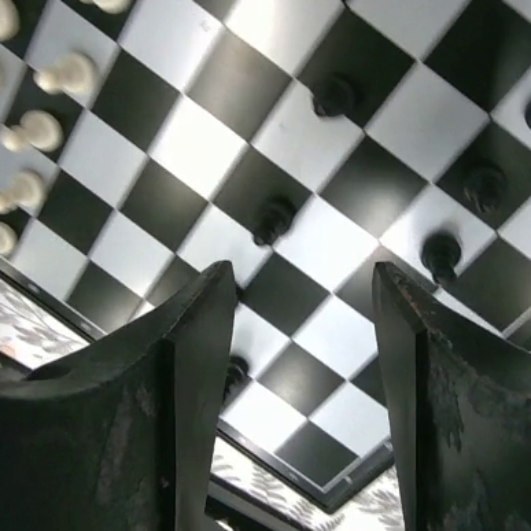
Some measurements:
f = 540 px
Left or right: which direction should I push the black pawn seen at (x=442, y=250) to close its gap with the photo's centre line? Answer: left
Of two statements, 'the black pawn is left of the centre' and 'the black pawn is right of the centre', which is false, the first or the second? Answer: the first
